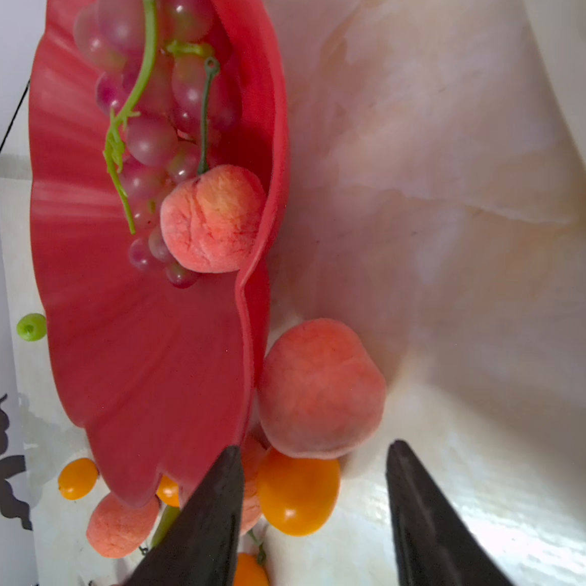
Input: Which object is farther from the gripper's fingertips in 3D space, the peach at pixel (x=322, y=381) or the red fruit bowl at pixel (x=156, y=350)?
Output: the red fruit bowl
Input: If the red fruit bowl at pixel (x=156, y=350) stays put, which way does the orange at pixel (x=298, y=485) go to reach it, right or left?
Output: left
Input: If the orange at pixel (x=298, y=485) were slid to the peach, which way would it move in the image, down or up?
Output: up
Input: Is the orange at pixel (x=298, y=485) closer to the camera or farther from it than the red fruit bowl at pixel (x=156, y=350)?
Output: closer
